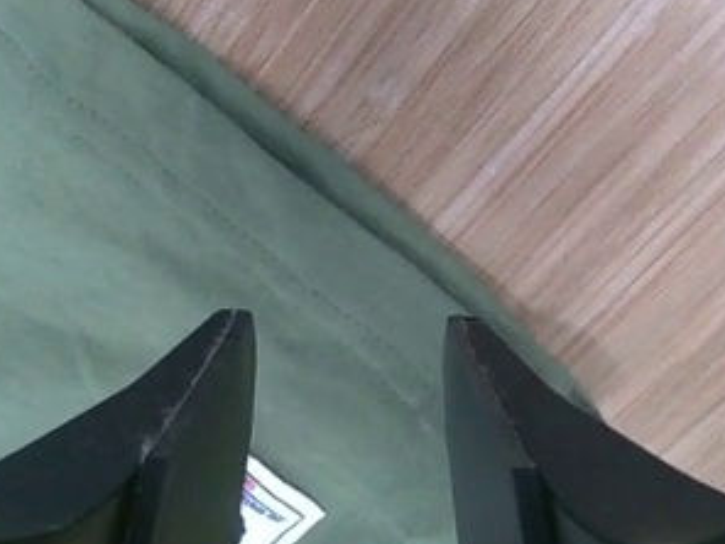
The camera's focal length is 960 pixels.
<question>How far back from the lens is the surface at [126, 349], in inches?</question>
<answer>Looks like 7.7in.</answer>
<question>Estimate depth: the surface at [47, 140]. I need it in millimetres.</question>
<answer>Roughly 178mm from the viewpoint.</answer>
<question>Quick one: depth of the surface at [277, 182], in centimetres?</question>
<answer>Maybe 17.3cm.</answer>
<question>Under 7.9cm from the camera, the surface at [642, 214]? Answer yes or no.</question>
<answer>No.</answer>
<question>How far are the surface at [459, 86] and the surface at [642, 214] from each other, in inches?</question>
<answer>Around 1.5in, point to point.</answer>
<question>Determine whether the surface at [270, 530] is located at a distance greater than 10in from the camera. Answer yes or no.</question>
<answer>No.</answer>
